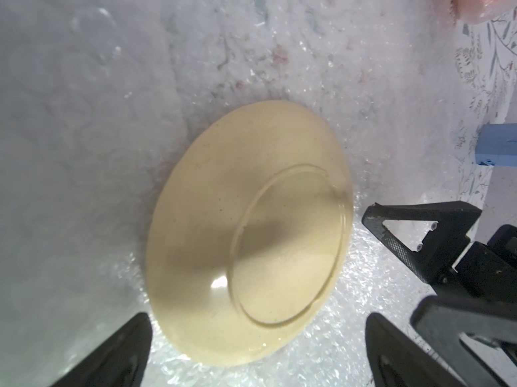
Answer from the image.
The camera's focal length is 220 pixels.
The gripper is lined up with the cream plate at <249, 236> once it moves 0.3 in left and 0.9 in up.
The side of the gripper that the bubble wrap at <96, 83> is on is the left.
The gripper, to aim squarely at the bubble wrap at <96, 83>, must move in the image up.
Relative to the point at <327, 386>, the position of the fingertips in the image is higher.
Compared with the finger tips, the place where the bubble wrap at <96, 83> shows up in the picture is higher.
